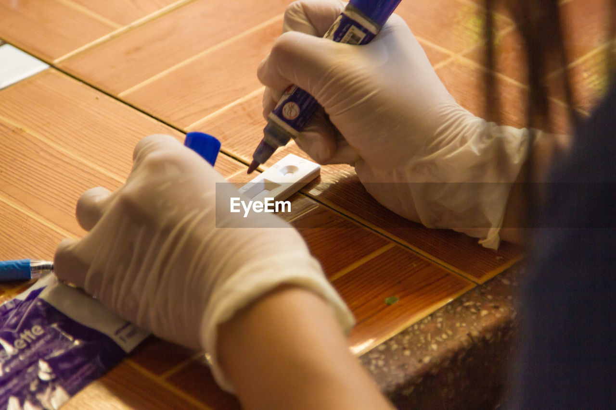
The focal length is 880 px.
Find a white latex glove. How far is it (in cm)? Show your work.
Pixel: (182, 250)
Edges: (79, 218), (347, 309)
Apparent size = √((347 − 79)² + (309 − 218)²) = 283 px
True size ≈ 17.0 cm
Distance from the camera = focal length × true size / apparent size = 880 × 17.0 / 283 = 52.9 cm
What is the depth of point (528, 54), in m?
0.360
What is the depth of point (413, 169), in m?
0.627
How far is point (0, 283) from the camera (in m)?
0.575
